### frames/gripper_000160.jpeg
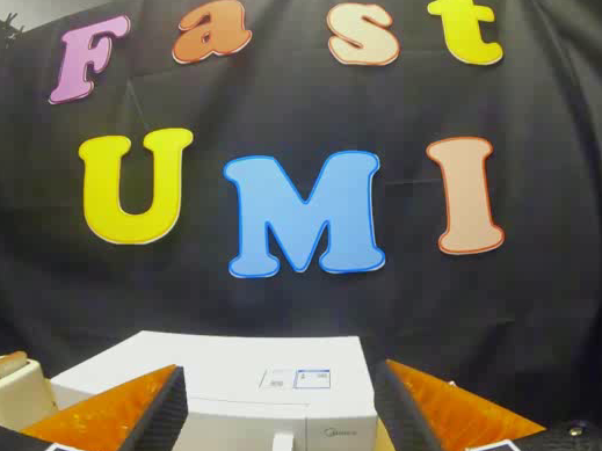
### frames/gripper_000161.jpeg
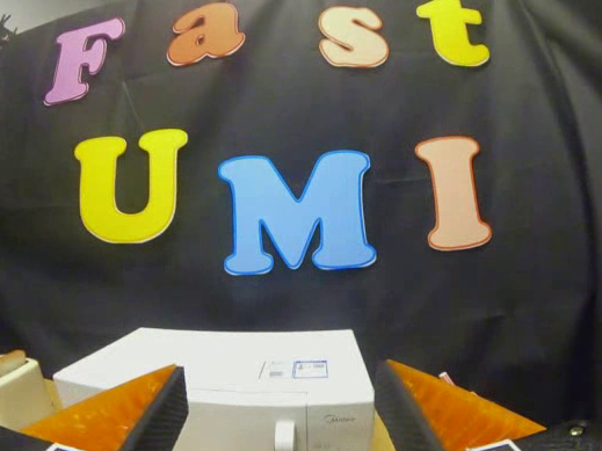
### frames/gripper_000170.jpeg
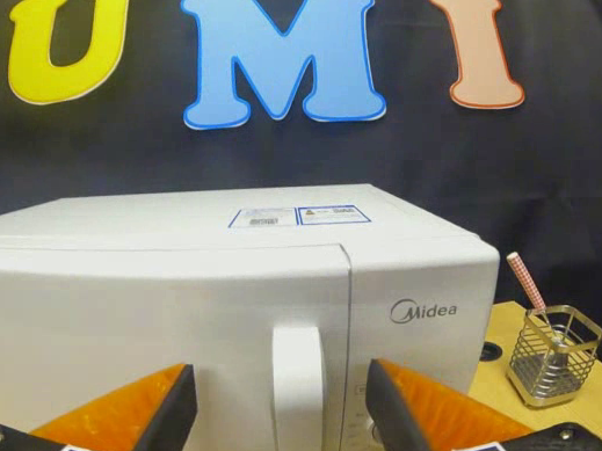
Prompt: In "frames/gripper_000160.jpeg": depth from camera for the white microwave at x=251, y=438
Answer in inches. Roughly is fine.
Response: 14 inches

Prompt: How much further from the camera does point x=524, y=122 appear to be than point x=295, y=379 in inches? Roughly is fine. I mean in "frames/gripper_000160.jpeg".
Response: 12 inches

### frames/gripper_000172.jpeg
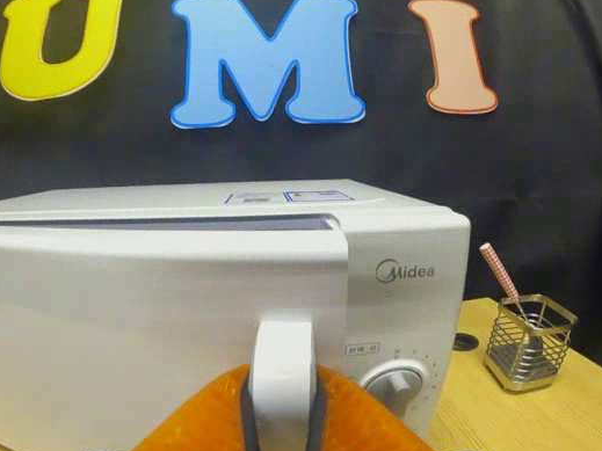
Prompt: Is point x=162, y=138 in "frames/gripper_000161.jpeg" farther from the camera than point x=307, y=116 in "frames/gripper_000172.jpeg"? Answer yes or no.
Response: yes

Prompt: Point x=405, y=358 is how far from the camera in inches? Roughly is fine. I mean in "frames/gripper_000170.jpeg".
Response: 6 inches

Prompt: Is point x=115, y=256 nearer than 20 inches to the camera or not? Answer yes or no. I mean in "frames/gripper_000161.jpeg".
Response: no

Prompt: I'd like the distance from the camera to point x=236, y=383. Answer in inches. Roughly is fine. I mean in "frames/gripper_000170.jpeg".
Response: 6 inches

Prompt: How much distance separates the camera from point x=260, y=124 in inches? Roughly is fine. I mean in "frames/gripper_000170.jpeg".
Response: 22 inches

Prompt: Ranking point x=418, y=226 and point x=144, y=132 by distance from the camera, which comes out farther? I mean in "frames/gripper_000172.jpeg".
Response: point x=144, y=132

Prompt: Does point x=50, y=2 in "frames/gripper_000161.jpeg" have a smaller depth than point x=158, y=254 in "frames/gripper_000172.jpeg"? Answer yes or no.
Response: no

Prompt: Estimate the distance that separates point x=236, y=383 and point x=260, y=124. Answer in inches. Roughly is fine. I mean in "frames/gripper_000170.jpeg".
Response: 19 inches

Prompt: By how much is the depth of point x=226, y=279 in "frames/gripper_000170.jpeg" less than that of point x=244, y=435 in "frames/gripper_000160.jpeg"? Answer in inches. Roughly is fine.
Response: 8 inches

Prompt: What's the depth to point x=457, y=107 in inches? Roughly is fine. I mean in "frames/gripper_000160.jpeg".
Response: 30 inches

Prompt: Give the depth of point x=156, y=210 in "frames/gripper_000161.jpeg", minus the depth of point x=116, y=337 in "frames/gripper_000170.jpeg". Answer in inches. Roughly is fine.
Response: 26 inches

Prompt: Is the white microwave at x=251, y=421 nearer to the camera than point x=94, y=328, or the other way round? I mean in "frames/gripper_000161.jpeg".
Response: the white microwave at x=251, y=421

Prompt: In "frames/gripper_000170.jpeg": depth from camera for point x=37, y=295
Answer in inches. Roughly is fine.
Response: 6 inches

